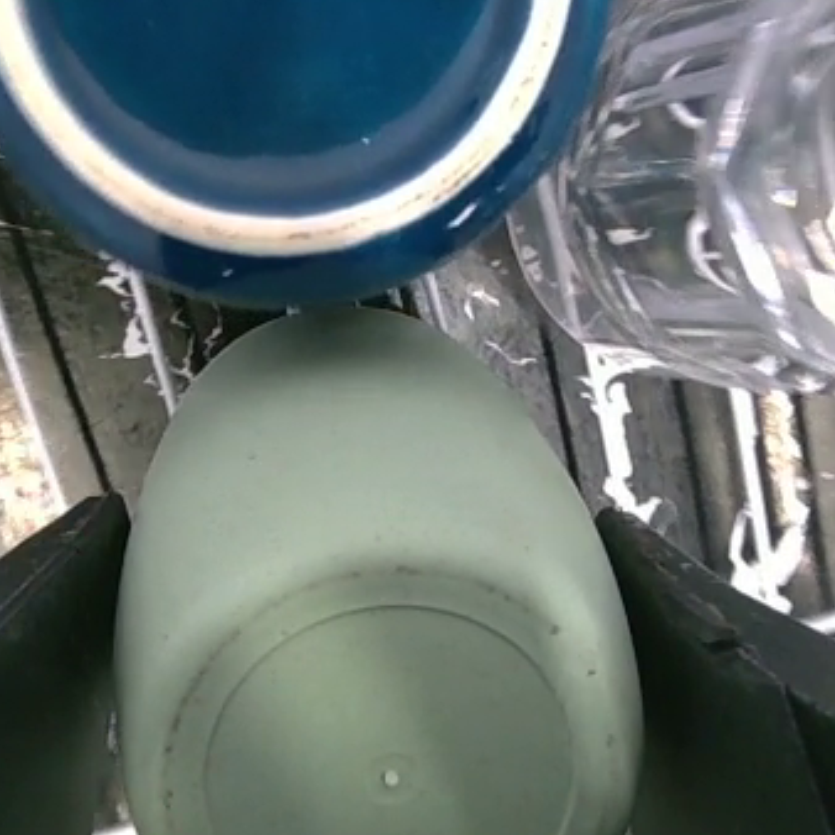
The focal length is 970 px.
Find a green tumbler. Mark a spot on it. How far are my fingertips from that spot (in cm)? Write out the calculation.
Where the fingertips would meet: pixel (371, 532), depth ≈ 14.9 cm
Green tumbler: pixel (384, 720), depth ≈ 9.4 cm
Ahead = object depth - fingertip depth = 9.4 - 14.9 = -5.5 cm
Right of the fingertips ≈ 0.2 cm
Down from the fingertips ≈ 1.1 cm
Total distance = √(ahead² + right² + down²) = √((-5.5)² + 0.2² + 1.1²) = 5.6 cm
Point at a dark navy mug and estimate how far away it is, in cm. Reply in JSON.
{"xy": [277, 45], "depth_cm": 11.5}
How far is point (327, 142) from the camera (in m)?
0.116
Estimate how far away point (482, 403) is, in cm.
12.2
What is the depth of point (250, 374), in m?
0.133
